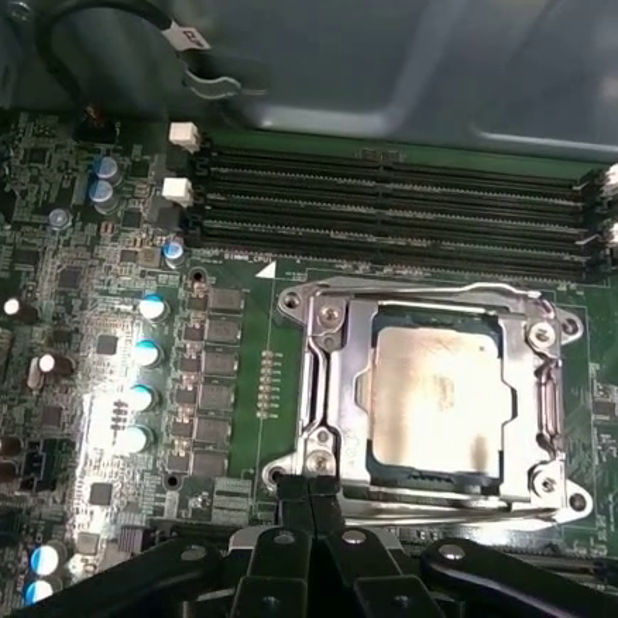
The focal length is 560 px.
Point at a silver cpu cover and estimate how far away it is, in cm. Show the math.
Location: (432, 407)
Endpoints: (426, 522), (436, 288)
Size in pixels = √((436 − 426)² + (522 − 288)²) = 234 px
Real size ≈ 7.4 cm
Distance = focal length × real size ÷ size in pixels = 560 × 7.4 ÷ 234 = 17.7 cm
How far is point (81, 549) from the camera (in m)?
0.166
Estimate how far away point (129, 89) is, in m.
0.188
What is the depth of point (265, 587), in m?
0.090
